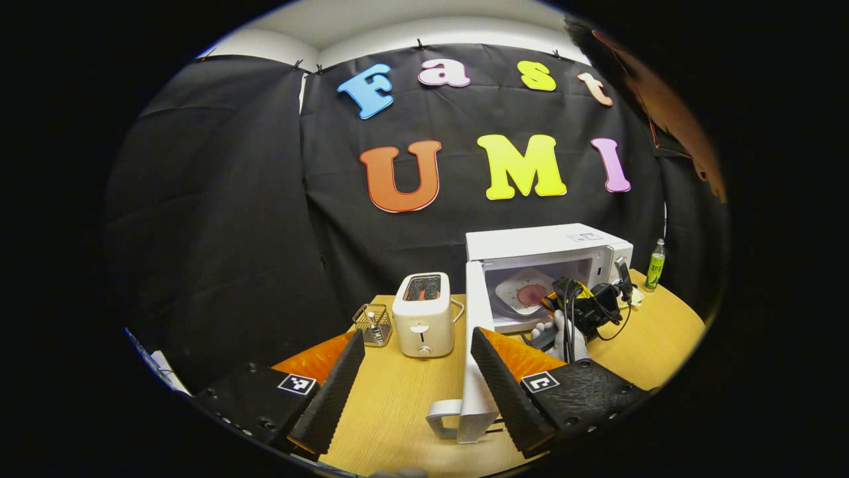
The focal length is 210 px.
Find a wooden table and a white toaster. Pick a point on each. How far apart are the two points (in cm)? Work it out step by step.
Wooden table: pixel (398, 398), depth: about 30.2 cm
White toaster: pixel (423, 312), depth: about 38.8 cm
Offset across the image: about 19.6 cm
Depth offset = 38.8 - 30.2 = 8.6 cm
Distance = sqrt(offset across the image^2 + depth offset^2) = sqrt(19.6^2 + 8.6^2) = 21.4 cm
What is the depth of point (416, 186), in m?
0.75
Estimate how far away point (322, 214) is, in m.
0.77
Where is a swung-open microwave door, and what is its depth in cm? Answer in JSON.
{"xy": [479, 305], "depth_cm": 24.5}
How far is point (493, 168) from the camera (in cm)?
71.6
